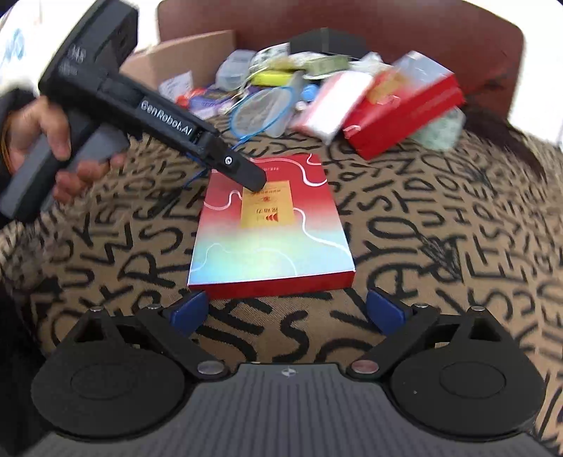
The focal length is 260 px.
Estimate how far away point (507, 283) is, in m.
0.151
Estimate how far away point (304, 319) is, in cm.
14.6
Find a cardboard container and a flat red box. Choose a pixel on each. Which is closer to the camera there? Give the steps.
Cardboard container: pixel (183, 59), depth ≈ 36.0 cm
Flat red box: pixel (271, 225), depth ≈ 16.3 cm
Comparison: 16.3 < 36.0
Closer to the camera: flat red box
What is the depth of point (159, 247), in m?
0.188
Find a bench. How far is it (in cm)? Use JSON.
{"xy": [439, 229], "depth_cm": 19.6}
